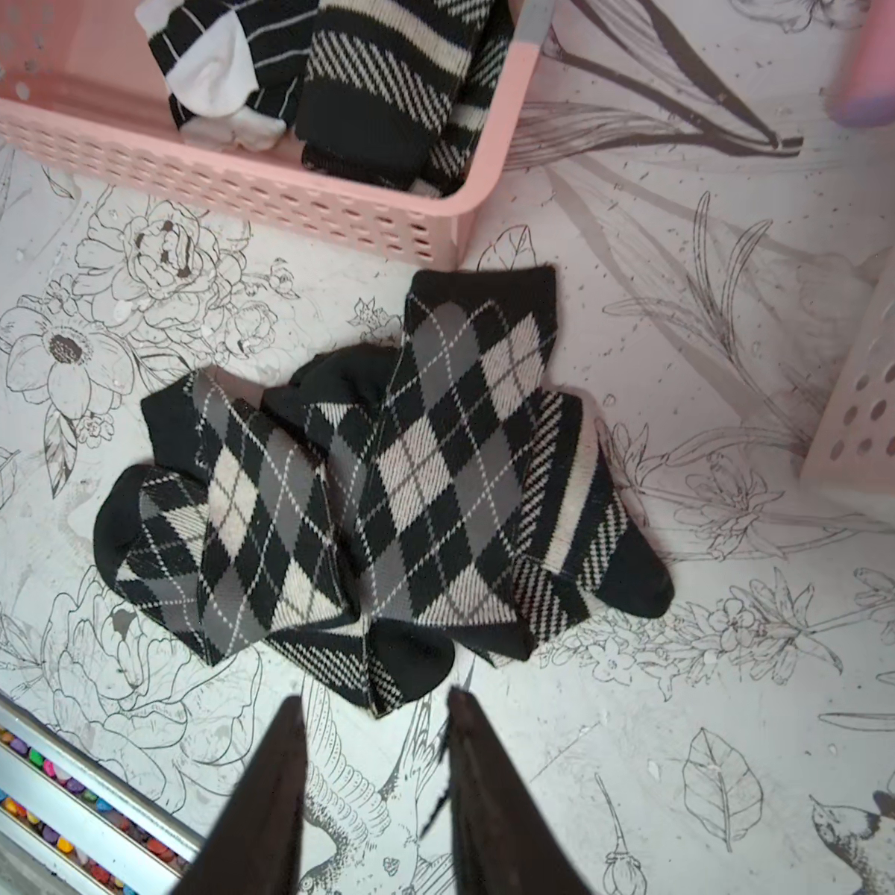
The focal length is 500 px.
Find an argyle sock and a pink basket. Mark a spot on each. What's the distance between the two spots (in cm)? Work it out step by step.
Argyle sock: at (391, 54), depth: about 22.4 cm
Pink basket: at (48, 69), depth: about 29.8 cm
Gap in the image plane: about 20.6 cm
Depth gap = 29.8 - 22.4 = 7.4 cm
Straight-line distance = sqrt(gap in the image plane^2 + depth gap^2) = sqrt(20.6^2 + 7.4^2) = 21.9 cm
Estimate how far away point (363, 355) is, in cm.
23.9
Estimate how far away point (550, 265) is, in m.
0.257
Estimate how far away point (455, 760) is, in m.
0.087
